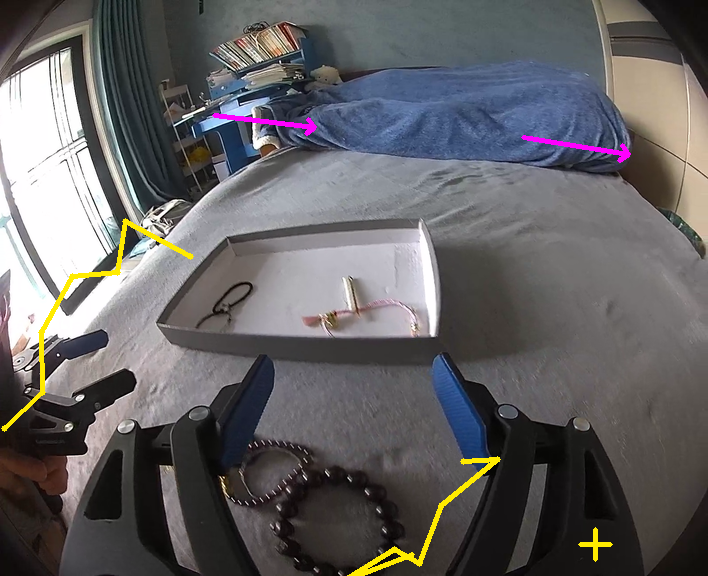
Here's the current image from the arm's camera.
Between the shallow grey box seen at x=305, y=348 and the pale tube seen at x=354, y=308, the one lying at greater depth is the pale tube.
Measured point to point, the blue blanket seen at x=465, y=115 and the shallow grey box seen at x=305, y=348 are 0.858 m apart.
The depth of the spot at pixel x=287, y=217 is 0.489 m.
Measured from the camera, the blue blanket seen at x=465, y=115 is 0.680 m away.
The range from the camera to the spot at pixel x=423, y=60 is 1.119 m.
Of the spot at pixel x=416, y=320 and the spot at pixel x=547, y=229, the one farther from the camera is the spot at pixel x=547, y=229.
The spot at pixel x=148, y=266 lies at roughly 0.425 m from the camera.
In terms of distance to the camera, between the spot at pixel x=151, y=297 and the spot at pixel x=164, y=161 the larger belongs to the spot at pixel x=164, y=161.
